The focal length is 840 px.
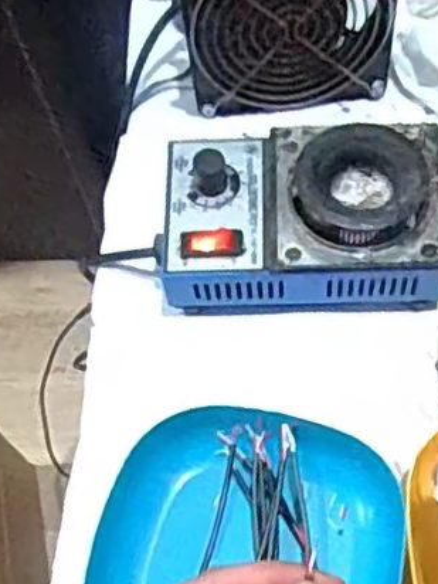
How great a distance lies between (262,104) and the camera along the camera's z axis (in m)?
0.544

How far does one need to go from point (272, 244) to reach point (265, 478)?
0.121 metres

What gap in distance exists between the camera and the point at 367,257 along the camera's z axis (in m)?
0.435

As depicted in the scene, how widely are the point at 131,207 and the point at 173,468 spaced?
18.2cm

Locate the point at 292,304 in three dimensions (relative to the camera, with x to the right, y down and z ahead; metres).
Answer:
(0.040, 0.007, 0.454)

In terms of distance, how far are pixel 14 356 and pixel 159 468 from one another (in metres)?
0.689

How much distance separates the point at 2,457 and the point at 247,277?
1.676 ft

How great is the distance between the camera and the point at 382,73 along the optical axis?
52.4cm

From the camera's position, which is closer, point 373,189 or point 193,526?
point 193,526

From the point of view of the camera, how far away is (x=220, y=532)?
40.1cm

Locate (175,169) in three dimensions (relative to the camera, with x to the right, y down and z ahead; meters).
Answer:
(-0.023, -0.066, 0.476)

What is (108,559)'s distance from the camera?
0.381m

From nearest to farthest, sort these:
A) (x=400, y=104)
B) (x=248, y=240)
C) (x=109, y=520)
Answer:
1. (x=109, y=520)
2. (x=248, y=240)
3. (x=400, y=104)

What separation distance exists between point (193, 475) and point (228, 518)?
0.028m

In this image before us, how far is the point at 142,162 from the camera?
1.776ft

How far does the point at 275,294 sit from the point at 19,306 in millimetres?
712

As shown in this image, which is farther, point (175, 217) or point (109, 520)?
point (175, 217)

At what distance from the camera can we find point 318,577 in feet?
0.905

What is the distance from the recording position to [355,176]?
454 mm

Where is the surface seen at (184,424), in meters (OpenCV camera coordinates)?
(-0.017, 0.066, 0.417)

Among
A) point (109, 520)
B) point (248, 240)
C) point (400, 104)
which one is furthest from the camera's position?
point (400, 104)

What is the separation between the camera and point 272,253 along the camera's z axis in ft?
1.444

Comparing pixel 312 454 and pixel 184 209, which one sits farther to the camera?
pixel 184 209
